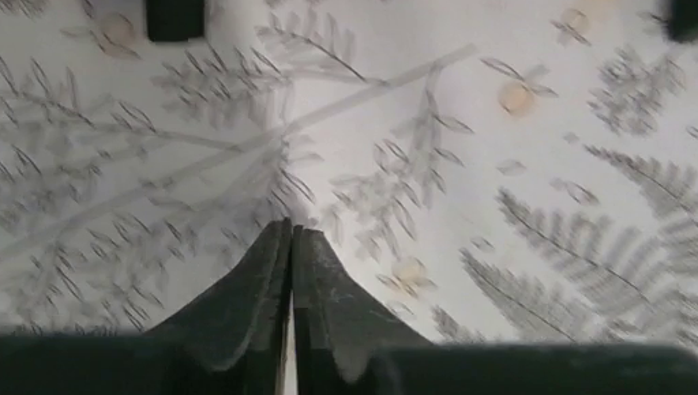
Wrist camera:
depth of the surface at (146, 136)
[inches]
About 5.7 inches from the camera.

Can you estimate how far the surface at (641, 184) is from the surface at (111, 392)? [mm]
That's roughly 175 millimeters.

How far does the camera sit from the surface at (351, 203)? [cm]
Looks like 15.9 centimeters.

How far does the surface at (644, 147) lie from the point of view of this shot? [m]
Its depth is about 0.175 meters.

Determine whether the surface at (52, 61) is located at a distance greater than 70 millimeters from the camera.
yes

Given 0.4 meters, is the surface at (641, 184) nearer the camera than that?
yes

